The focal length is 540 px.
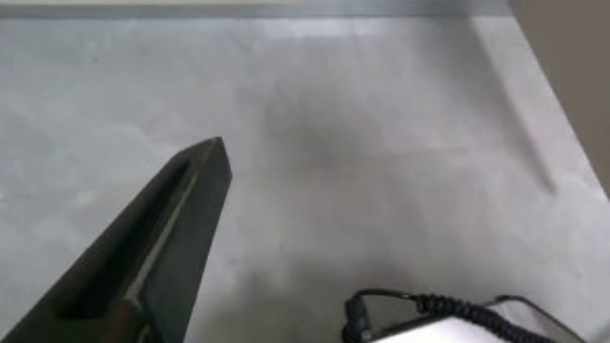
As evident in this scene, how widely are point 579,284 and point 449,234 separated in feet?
0.84

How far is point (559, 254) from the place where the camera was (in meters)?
0.87

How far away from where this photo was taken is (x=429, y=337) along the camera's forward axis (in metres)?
0.54

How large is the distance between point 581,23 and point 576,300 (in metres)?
0.46

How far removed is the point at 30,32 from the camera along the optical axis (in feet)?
2.60

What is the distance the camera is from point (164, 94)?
0.81 meters

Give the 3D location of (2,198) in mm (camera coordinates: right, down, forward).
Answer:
(-369, 34, 726)

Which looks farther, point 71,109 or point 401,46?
point 401,46

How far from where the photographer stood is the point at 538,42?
0.82 meters

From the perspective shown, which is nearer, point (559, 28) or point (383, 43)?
point (559, 28)

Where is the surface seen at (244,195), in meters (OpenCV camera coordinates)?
(-0.083, 0.034, 0.792)

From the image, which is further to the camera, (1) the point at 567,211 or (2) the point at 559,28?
(1) the point at 567,211

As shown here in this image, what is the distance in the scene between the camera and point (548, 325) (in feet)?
1.90

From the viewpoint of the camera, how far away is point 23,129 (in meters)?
0.75

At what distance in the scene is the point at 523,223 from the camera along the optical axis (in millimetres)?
872

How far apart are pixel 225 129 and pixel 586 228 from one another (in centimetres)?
64.2

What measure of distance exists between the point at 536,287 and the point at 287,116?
0.49 meters

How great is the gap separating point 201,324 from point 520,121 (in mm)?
633

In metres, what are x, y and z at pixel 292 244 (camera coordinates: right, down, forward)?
(-0.015, 0.106, 0.787)

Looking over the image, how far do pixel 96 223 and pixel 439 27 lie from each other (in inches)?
25.49

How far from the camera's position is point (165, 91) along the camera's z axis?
2.666 ft
